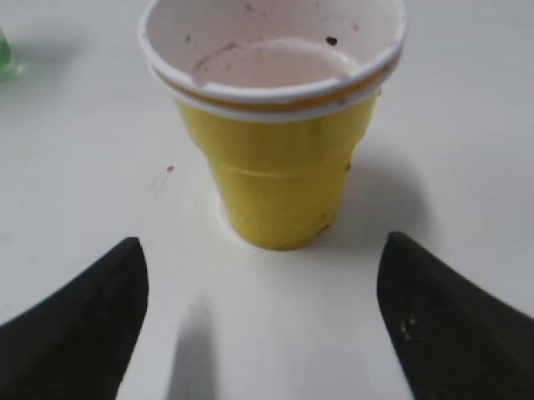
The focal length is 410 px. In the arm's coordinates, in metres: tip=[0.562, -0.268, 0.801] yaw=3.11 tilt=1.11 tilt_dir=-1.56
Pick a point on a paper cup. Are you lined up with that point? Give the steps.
Paper cup: at (274, 124)
Where the gripper would land if lowered straight down: (269, 312)
Gap right in the picture ≈ 0.004 m
Gap up in the picture ≈ 0.016 m
Picture right, in the arm's axes = (cos(yaw), sin(yaw)) = (cos(3.11), sin(3.11)) = (-1.000, 0.032)
Picture up, in the arm's axes = (-sin(yaw), cos(yaw)) = (-0.032, -1.000)
Move = gap right · picture right + gap up · picture up = 0.004 · (-1.000, 0.032) + 0.016 · (-0.032, -1.000) = (-0.005, -0.016) m
Target = tip + move = (0.562, -0.268) + (-0.005, -0.016) = (0.557, -0.284) m
Length of the move = √((-0.005)² + (-0.016)²) = 0.017 m
Lined up (within 0.02 m)? 0.017 < 0.02, so yes
